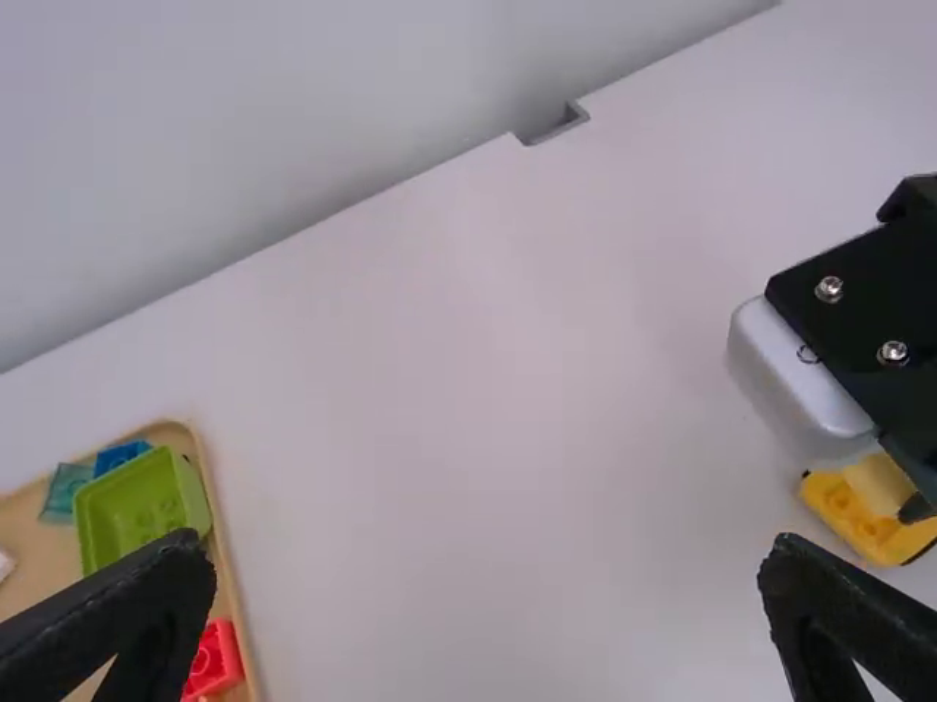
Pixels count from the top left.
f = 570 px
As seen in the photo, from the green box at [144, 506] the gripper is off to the right.
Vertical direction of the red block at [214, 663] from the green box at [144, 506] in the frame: down
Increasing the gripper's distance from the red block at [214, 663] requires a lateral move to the right.
